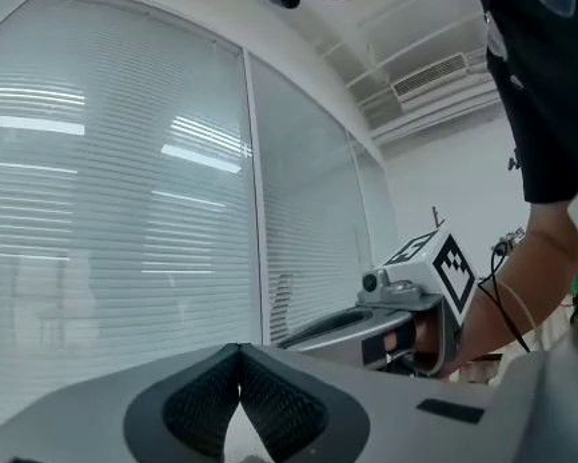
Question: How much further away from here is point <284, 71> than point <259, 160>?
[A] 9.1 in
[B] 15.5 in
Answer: [B] 15.5 in

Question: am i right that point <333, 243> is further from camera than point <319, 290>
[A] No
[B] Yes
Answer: [B] Yes

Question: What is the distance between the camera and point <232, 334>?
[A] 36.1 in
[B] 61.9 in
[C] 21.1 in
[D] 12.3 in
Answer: [C] 21.1 in

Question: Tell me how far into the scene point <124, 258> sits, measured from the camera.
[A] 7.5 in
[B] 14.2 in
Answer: [B] 14.2 in

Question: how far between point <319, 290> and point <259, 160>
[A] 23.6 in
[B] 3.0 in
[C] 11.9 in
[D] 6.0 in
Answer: [A] 23.6 in

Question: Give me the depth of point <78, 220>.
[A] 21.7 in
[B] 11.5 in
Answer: [B] 11.5 in

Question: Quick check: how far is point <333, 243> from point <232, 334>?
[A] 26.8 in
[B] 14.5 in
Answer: [A] 26.8 in

